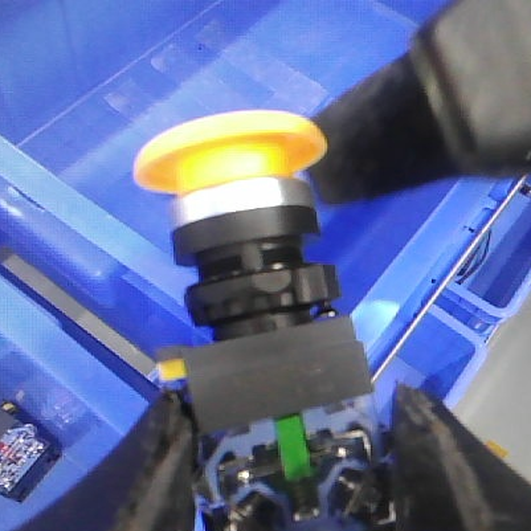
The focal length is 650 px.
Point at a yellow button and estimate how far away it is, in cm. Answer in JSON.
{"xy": [242, 144], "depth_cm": 12.0}
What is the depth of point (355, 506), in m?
0.116
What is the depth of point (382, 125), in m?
0.182
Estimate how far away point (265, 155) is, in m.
0.122
